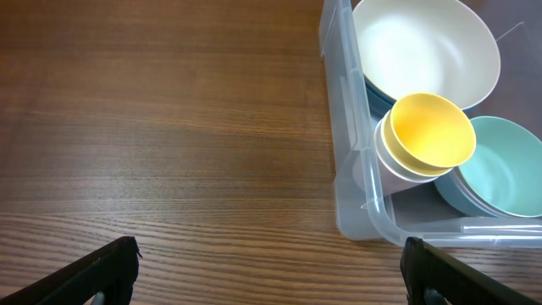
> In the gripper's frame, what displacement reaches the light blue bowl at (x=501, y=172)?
right: 29.1 centimetres, down: 10.0 centimetres and forward: 22.8 centimetres
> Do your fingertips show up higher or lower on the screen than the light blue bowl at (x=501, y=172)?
lower
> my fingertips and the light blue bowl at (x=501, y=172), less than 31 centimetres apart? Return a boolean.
false
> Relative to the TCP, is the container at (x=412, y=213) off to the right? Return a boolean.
true
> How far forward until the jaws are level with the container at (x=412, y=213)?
20.2 centimetres
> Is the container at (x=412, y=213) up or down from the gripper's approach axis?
down
